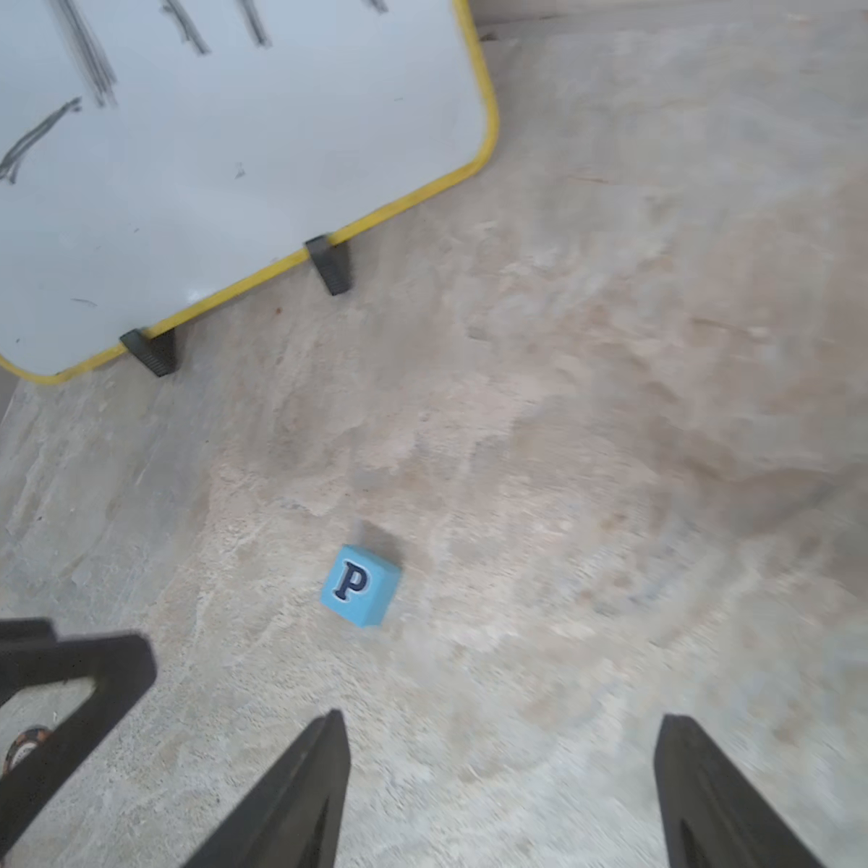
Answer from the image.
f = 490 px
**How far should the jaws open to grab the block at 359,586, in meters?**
0.033

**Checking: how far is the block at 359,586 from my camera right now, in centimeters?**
24.3

